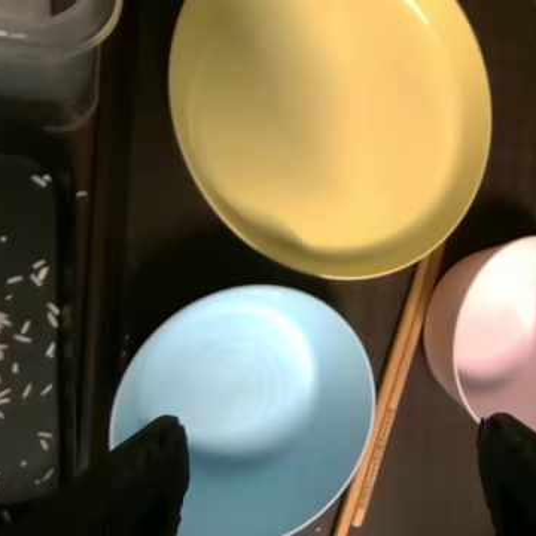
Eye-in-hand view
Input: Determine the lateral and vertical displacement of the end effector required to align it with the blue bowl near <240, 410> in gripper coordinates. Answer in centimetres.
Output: It's 4.7 centimetres left and 10.8 centimetres down.
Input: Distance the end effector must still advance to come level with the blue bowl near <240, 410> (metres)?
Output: 0.126 metres along the approach axis.
